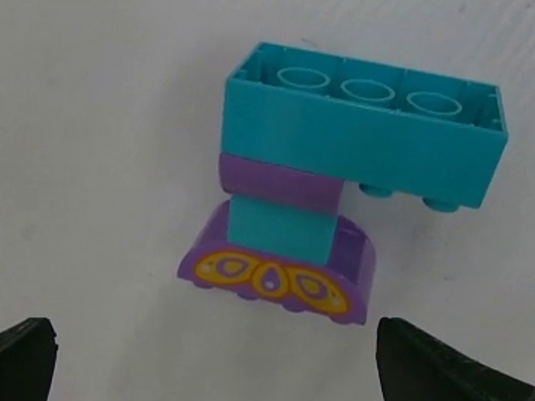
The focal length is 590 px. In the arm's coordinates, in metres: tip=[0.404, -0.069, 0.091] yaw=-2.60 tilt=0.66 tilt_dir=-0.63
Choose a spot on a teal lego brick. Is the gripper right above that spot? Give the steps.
Teal lego brick: at (389, 128)
Going straight down, the gripper lands at: (247, 288)
Error right in the picture ≈ 0.041 m
Error up in the picture ≈ 0.051 m
Picture right, in the arm's axes = (cos(yaw), sin(yaw)) = (cos(-2.60), sin(-2.60)) = (-0.857, -0.516)
Picture up, in the arm's axes = (-sin(yaw), cos(yaw)) = (0.516, -0.857)
Move = error right × picture right + error up × picture up = 0.041 × (-0.857, -0.516) + 0.051 × (0.516, -0.857) = (-0.009, -0.065) m
New position = tip + move = (0.404, -0.069) + (-0.009, -0.065) = (0.395, -0.134) m
Length of the move = √((-0.009)² + (-0.065)²) = 0.066 m
Lined up (within 0.02 m)? 0.066 ≥ 0.02, so no
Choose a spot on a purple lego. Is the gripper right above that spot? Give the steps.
Purple lego: at (334, 289)
Going straight down, the gripper lands at: (247, 288)
Error right in the picture ≈ 0.027 m
Error up in the picture ≈ 0.002 m
Picture right, in the arm's axes = (cos(yaw), sin(yaw)) = (cos(-2.60), sin(-2.60)) = (-0.857, -0.516)
Picture up, in the arm's axes = (-sin(yaw), cos(yaw)) = (0.516, -0.857)
Move = error right × picture right + error up × picture up = 0.027 × (-0.857, -0.516) + 0.002 × (0.516, -0.857) = (-0.022, -0.016) m
New position = tip + move = (0.404, -0.069) + (-0.022, -0.016) = (0.382, -0.085) m
Length of the move = √((-0.022)² + (-0.016)²) = 0.027 m
Lined up (within 0.02 m)? 0.027 ≥ 0.02, so no
